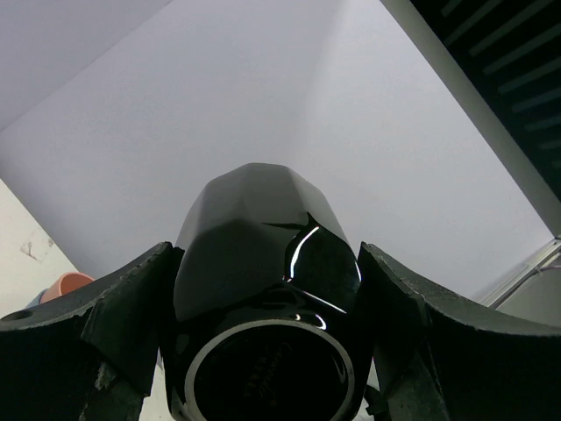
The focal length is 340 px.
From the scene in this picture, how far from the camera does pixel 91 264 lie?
2.570 feet

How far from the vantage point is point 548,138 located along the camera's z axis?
2.345 meters

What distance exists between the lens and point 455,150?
0.832m

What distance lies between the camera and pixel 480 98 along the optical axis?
8.148ft

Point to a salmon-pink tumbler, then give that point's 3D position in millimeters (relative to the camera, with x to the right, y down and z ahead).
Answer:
(63, 285), at (-267, 87, 406)

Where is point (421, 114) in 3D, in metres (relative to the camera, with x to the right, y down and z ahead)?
(0.328, -0.240, 0.825)

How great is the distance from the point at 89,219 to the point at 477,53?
8.638ft

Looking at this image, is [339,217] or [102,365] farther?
[339,217]

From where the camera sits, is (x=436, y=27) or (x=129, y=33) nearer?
(x=129, y=33)

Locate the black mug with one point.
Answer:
(259, 263)

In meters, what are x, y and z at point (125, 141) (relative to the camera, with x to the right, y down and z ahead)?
(-0.371, -0.166, 0.787)

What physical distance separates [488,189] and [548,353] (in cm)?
92.2

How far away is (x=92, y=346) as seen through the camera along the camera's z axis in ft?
0.254

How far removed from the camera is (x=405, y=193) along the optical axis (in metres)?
0.827

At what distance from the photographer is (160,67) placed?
2.590 feet

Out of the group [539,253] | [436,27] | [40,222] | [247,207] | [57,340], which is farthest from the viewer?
[436,27]

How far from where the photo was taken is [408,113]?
0.823m

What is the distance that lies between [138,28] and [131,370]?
34.89 inches

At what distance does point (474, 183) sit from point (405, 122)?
0.230 m
